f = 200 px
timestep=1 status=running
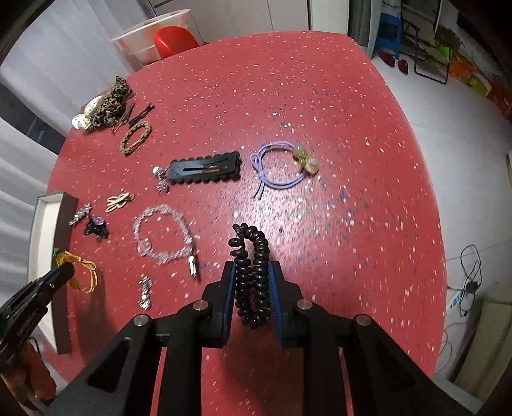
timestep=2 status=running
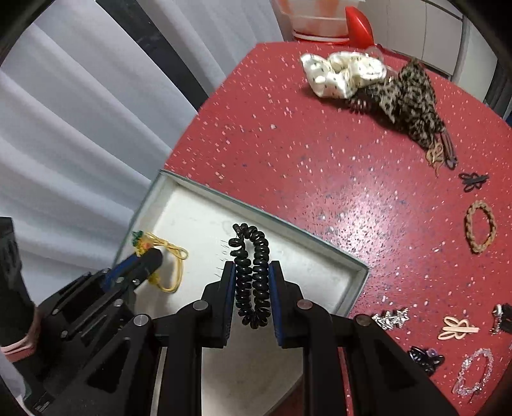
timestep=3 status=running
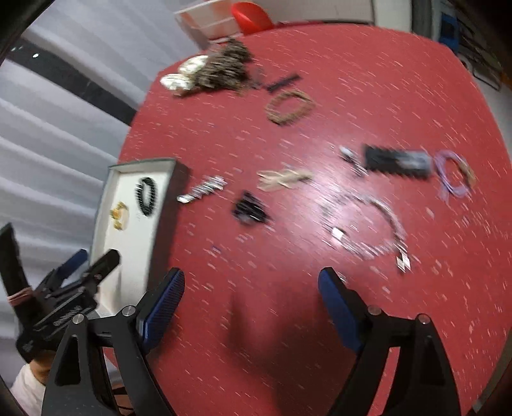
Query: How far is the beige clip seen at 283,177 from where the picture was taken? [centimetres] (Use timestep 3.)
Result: 19.9
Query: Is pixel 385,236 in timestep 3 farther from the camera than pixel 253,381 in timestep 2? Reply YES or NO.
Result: YES
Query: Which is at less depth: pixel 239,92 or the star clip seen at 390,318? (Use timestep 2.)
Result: star clip seen at 390,318
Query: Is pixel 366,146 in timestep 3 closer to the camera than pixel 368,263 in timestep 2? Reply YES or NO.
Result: NO
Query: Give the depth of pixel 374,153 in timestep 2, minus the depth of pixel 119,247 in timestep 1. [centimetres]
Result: -4.3
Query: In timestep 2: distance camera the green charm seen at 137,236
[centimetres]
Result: 15.3
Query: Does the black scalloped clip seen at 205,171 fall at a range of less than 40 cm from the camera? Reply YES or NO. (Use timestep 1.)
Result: YES
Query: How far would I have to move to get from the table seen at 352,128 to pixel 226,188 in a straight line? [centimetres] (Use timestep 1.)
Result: 15.2
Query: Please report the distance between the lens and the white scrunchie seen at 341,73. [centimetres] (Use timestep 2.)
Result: 15.0
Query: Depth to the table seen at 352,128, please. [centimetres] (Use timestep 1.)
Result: 17.9
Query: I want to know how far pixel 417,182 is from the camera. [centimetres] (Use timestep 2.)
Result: 13.0
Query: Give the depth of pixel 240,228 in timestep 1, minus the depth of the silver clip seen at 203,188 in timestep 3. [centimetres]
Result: -9.3
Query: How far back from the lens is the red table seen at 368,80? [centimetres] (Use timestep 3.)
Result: 18.1
